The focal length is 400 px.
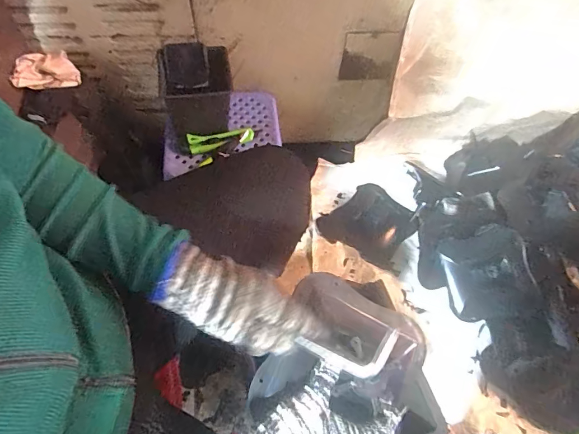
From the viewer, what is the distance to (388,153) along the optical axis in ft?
3.485

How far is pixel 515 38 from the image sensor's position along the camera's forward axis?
0.933 metres

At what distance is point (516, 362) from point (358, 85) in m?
0.690

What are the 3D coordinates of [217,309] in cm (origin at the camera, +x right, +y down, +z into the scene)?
(-6.6, 8.5, 36.4)

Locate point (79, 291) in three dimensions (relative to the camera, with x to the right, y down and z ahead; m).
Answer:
(-0.186, 0.066, 0.351)

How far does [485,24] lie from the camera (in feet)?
3.029

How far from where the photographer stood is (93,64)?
2.670 feet

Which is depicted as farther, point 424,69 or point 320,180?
point 320,180

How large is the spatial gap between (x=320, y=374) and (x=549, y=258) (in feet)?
2.162

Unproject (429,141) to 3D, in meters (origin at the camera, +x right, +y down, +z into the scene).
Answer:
(0.381, -0.205, 1.078)

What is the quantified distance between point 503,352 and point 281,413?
0.658 m

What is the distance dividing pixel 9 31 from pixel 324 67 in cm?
60.6

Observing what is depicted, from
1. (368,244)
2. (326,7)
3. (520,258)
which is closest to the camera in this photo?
(326,7)

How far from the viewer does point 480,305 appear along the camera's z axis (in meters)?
0.878

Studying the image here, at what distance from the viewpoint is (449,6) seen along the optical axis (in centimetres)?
90.4

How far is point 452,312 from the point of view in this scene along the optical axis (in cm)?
89.0

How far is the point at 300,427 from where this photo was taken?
0.362 m

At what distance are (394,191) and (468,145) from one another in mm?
249

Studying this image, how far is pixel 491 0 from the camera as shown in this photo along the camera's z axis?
3.022ft

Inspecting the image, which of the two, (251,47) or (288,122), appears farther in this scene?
(288,122)

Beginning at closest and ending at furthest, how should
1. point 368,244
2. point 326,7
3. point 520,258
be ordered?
point 326,7, point 520,258, point 368,244

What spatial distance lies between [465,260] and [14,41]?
101.1 centimetres

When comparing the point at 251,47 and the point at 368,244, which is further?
the point at 368,244
